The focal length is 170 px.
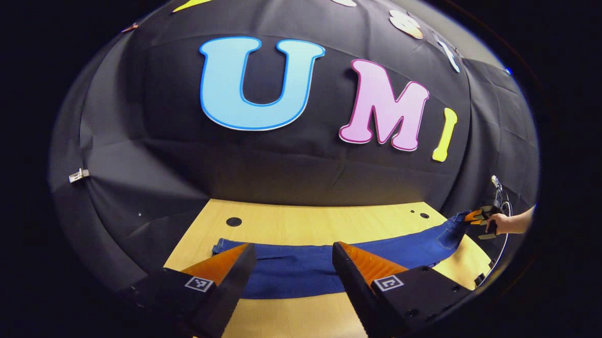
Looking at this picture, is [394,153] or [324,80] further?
[394,153]

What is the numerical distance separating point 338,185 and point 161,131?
1.999ft

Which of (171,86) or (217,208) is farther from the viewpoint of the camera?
(217,208)

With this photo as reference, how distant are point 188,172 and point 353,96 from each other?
0.558 metres

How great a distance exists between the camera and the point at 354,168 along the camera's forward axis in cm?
51.3

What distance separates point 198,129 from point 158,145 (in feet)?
0.547

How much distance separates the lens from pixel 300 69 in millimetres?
332

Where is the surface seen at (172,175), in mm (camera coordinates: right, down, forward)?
(-431, 24, 429)

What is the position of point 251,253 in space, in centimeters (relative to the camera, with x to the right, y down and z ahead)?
(-4.9, 9.8, 14.2)

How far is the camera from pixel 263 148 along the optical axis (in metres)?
0.440

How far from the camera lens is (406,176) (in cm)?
56.7

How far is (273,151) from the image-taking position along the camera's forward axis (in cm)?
45.1

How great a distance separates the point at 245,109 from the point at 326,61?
9.87 inches

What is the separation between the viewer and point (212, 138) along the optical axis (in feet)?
1.314

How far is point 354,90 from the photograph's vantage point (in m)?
0.378

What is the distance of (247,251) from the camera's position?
13.3 centimetres

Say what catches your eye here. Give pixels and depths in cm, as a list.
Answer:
- worktop [305,219]: 54.9 cm
